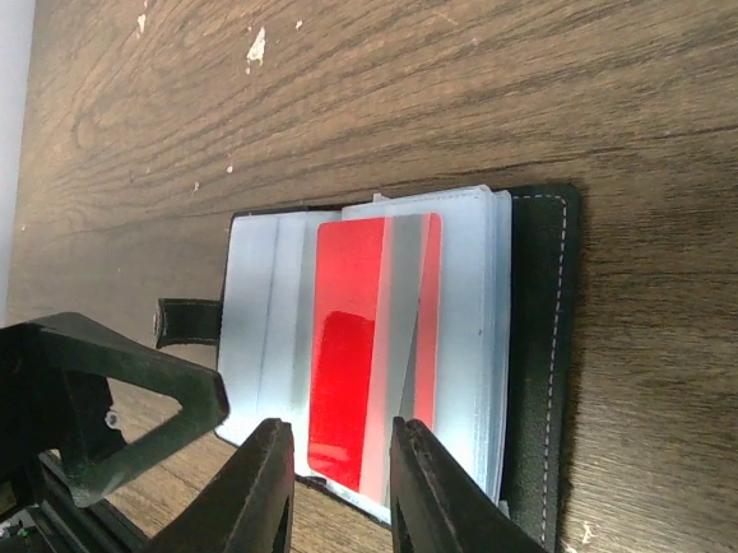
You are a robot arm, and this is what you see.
Sideways move to line up with the red plastic credit card at pixel (370,348), please. Reply in plain English.
Answer:
Roughly 0.9 centimeters right for the red plastic credit card at pixel (370,348).
Estimate the distance between the camera and the red plastic credit card at pixel (370,348). Reply in plain English.
Answer:
Approximately 15.3 centimeters.
